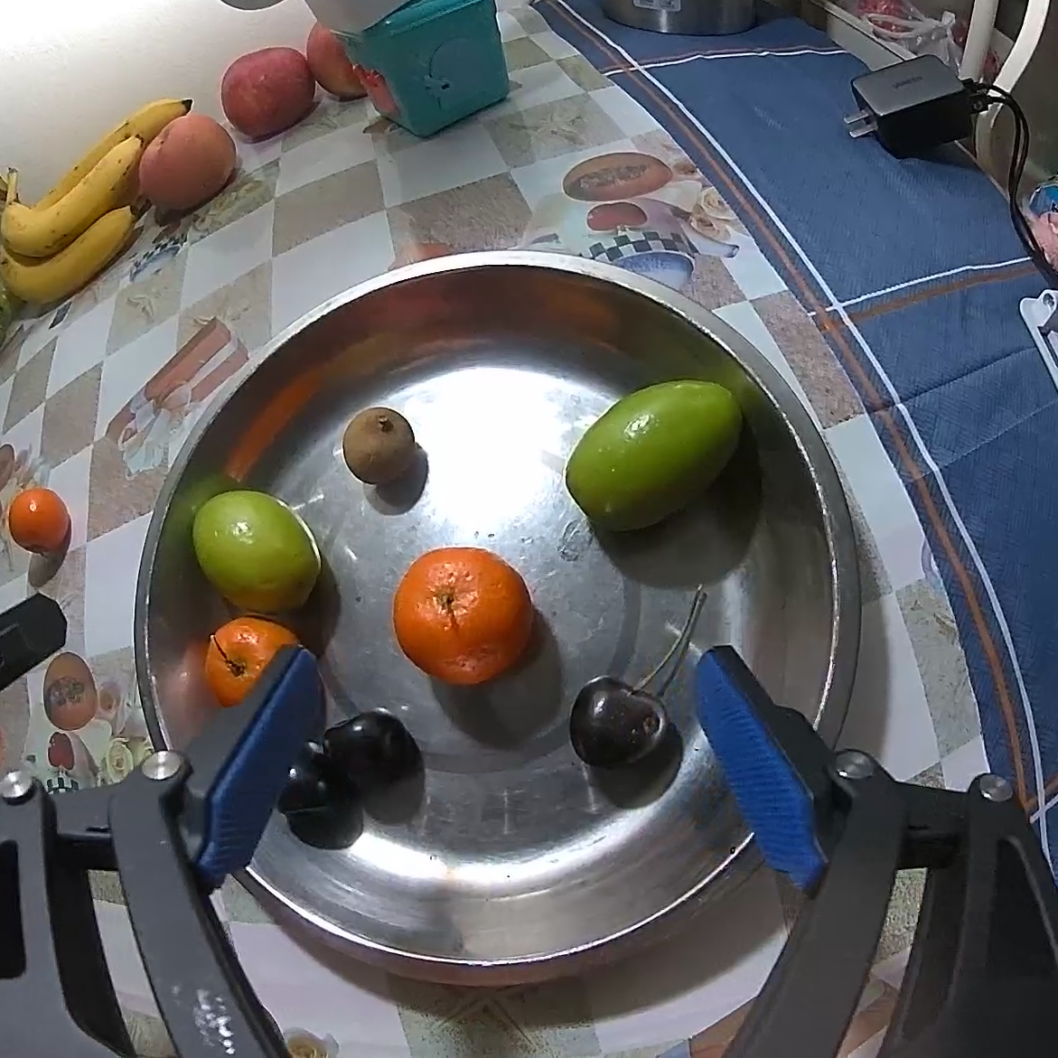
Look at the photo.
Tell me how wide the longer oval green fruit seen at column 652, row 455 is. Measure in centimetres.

Approximately 3.7 centimetres

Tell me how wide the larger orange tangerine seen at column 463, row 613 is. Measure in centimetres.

Approximately 4.0 centimetres

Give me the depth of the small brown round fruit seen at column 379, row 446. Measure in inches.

Approximately 7.2 inches

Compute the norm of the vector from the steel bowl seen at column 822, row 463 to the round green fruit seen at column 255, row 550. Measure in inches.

Approximately 6.9 inches

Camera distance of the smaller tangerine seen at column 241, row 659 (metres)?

Approximately 0.160 metres

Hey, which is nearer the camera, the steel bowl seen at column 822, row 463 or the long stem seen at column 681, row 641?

The steel bowl

